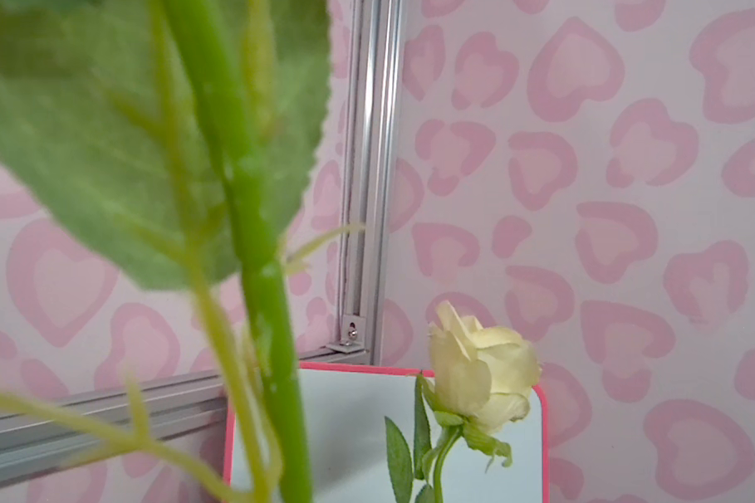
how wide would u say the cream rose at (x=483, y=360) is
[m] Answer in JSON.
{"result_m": 0.056}
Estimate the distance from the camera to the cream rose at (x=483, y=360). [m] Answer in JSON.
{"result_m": 0.288}
